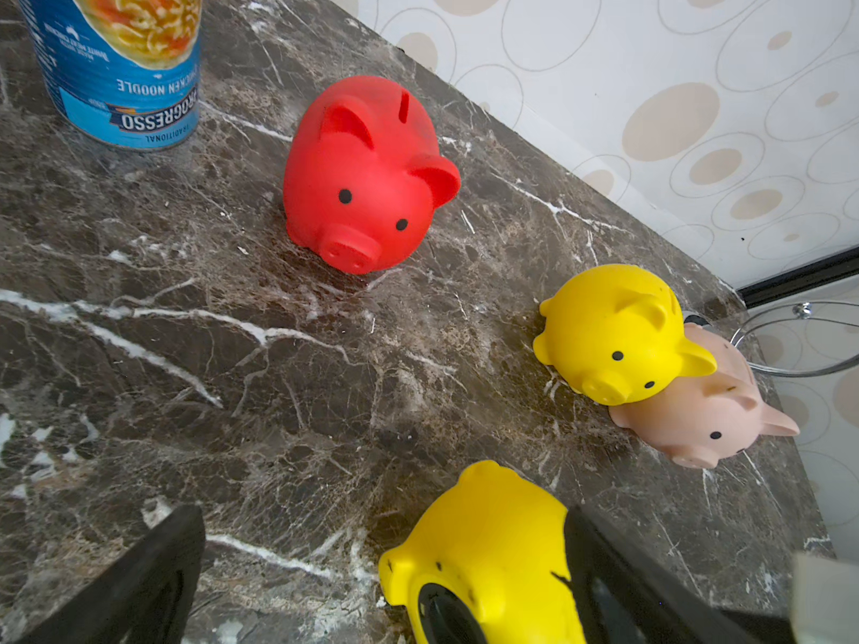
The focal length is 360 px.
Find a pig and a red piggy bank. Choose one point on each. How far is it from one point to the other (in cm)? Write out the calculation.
Pig: pixel (612, 341), depth ≈ 27.8 cm
Red piggy bank: pixel (369, 177), depth ≈ 19.5 cm
Gap in the image plane ≈ 20.4 cm
Depth gap = 27.8 - 19.5 = 8.3 cm
Total distance = sqrt(gap in the image plane^2 + depth gap^2) = sqrt(20.4^2 + 8.3^2) = 22.0 cm
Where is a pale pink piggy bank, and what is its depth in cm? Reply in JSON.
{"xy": [705, 419], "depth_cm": 29.8}
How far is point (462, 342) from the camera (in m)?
0.309
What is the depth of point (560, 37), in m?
0.429
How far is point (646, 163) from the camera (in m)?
0.540
